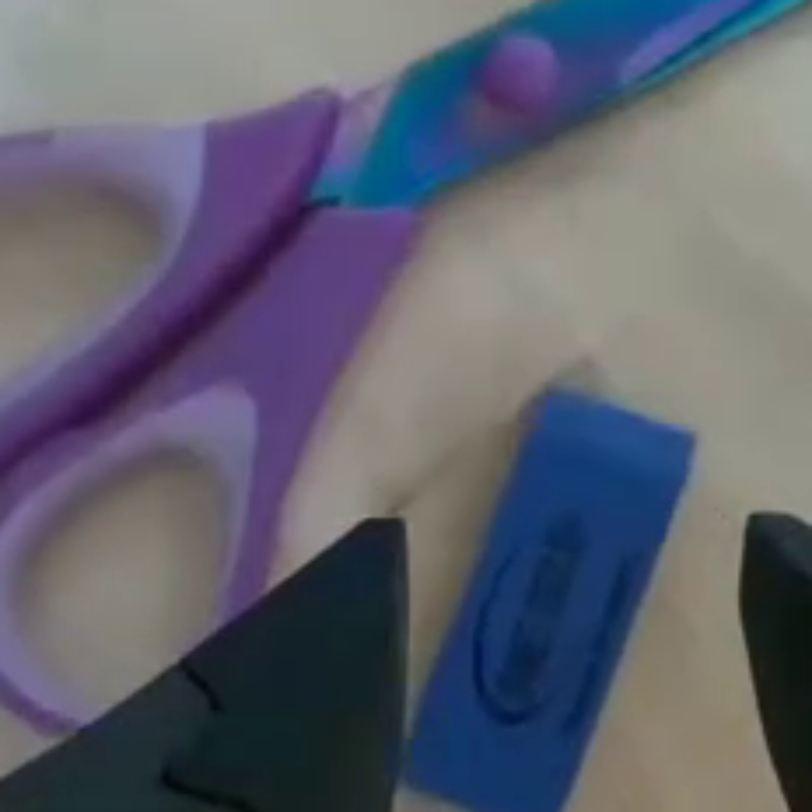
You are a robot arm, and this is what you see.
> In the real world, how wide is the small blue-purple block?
1.9cm
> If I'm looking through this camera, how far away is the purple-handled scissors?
13.7cm
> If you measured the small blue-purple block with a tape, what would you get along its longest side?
5.0cm
